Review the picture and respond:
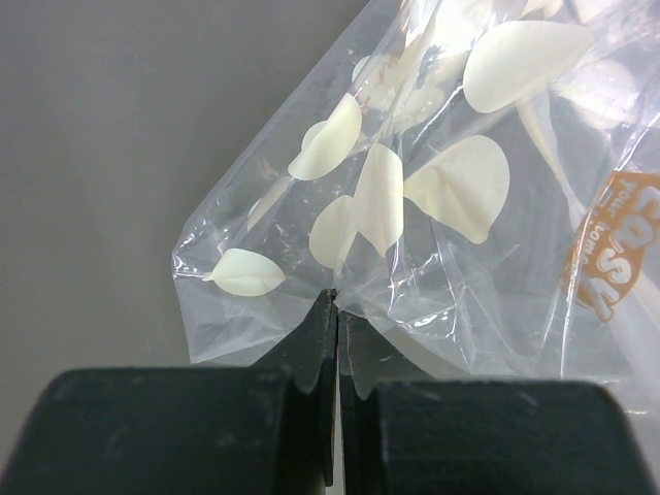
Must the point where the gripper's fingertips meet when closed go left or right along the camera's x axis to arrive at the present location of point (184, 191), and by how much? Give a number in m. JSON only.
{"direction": "left", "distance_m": 0.073}

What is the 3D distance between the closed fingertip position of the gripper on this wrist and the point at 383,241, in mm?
37

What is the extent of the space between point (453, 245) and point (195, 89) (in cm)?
14.3

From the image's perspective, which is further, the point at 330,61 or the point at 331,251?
the point at 330,61

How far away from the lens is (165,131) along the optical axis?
190mm

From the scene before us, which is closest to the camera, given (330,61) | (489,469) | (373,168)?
(489,469)

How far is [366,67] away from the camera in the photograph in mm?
181

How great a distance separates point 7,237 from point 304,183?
135 millimetres

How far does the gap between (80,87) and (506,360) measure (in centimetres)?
23.9

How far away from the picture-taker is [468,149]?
0.183 m

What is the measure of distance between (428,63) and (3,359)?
0.230 metres

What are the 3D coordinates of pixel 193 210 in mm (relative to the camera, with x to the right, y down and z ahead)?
(-68, -18, 193)

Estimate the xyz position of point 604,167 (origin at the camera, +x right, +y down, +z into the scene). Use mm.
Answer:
(129, -39, 190)

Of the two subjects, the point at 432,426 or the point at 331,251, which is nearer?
the point at 432,426

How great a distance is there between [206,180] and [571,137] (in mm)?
175

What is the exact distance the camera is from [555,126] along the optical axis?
18.8cm

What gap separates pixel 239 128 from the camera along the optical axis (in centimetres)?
19.7

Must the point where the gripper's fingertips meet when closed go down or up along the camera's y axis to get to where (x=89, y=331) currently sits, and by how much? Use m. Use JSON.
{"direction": "down", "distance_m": 0.019}

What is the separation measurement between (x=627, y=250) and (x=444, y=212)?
0.316 feet

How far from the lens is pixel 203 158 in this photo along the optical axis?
0.635 feet

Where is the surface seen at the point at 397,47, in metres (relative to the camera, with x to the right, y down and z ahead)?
(0.028, -0.089, 0.179)

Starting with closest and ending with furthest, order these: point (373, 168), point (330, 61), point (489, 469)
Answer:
point (489, 469) < point (373, 168) < point (330, 61)

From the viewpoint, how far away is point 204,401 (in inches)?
1.30

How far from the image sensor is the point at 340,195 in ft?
0.574

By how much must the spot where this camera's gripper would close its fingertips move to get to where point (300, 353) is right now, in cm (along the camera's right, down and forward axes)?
(-0.9, 0.4, -6.0)

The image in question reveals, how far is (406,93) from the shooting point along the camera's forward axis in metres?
0.176

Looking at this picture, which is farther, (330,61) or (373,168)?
(330,61)
